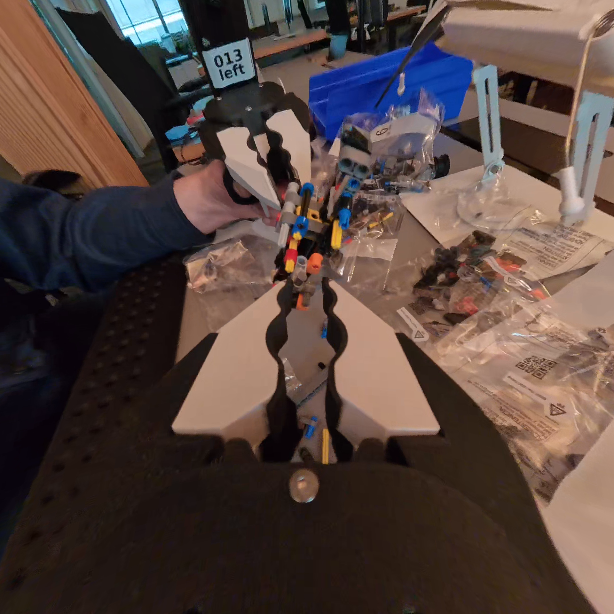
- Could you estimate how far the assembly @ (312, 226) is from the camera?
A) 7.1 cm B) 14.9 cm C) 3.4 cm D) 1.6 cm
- B
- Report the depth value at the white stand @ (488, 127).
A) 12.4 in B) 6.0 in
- A
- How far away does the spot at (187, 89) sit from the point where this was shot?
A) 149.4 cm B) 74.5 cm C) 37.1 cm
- A
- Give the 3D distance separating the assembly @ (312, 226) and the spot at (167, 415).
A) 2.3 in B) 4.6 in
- B
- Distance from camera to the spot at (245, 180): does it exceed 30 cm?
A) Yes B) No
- B
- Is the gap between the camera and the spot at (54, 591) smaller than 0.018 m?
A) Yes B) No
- B
